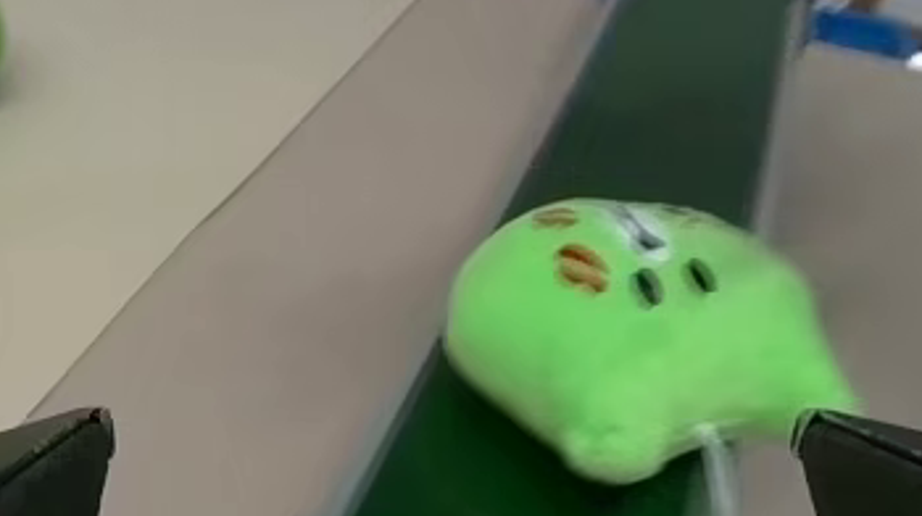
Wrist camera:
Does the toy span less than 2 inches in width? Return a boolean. false
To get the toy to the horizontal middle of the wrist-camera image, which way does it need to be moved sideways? left
